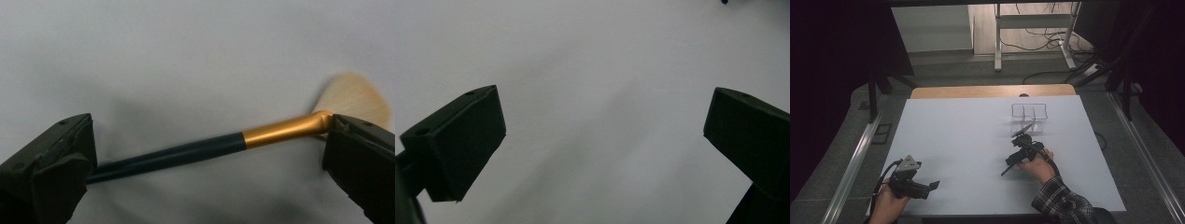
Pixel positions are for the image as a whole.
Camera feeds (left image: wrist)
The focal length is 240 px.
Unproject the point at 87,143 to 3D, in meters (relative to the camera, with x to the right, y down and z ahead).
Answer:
(-0.038, 0.011, 0.081)

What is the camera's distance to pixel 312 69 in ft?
0.33

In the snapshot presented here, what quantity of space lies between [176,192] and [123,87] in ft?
0.16

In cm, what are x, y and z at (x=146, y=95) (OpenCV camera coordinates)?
(-2.2, -0.7, 10.1)

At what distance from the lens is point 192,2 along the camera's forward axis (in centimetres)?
10.2

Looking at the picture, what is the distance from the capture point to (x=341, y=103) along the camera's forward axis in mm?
99

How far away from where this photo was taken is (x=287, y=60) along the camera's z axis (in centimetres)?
10.2

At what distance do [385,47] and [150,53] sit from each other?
0.10 m

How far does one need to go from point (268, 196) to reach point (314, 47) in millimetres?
65

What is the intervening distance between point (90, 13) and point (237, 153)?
0.287ft

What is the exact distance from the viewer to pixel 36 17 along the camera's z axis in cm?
10.2

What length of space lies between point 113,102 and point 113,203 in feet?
0.14

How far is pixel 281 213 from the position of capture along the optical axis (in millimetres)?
101

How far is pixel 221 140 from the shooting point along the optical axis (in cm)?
9.6

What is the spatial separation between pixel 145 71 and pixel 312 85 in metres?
0.07

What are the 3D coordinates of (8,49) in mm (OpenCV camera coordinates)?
(-84, -28, 102)

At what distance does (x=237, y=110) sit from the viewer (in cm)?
10.1

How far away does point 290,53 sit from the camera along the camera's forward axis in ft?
0.33
